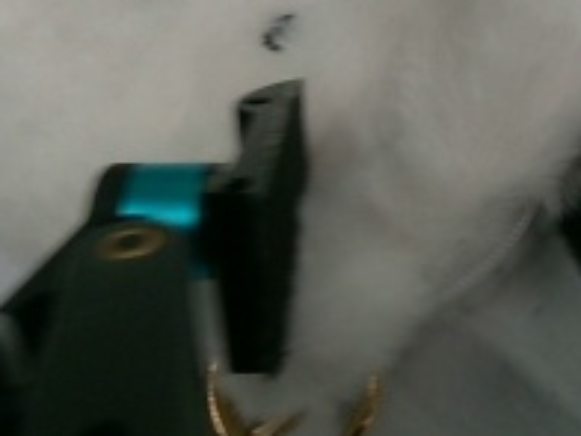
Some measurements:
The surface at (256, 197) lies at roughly 3in from the camera.
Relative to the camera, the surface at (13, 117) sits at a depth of 4in.
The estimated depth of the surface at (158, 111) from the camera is 4in.
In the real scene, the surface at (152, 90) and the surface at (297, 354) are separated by 2in, point to point.
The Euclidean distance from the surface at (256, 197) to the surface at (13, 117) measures 2in.
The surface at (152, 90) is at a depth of 4in.
